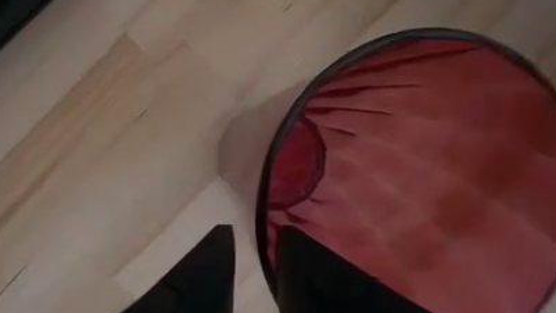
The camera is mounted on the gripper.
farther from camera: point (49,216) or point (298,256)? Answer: point (49,216)
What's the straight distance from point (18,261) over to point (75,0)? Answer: 14.8 cm
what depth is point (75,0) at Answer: 23.5 cm
